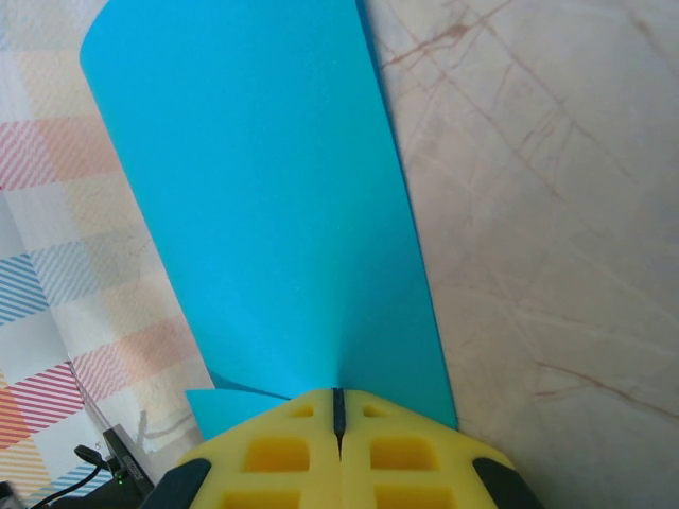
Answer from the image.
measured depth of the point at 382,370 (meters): 0.081
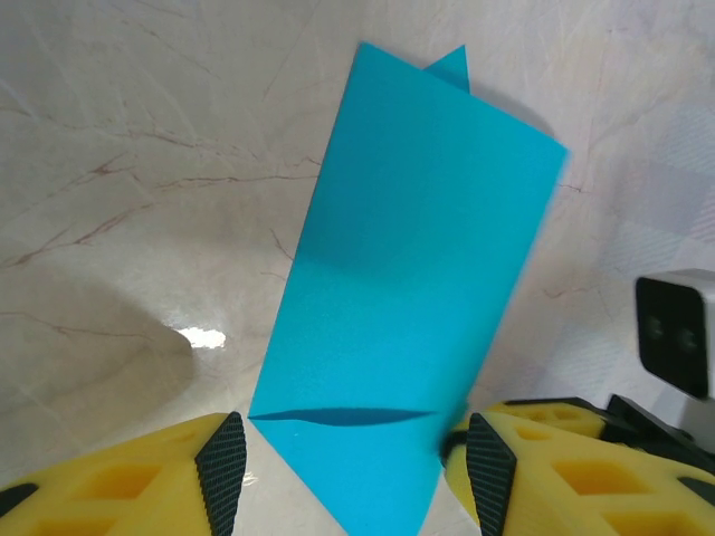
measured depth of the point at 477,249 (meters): 0.144
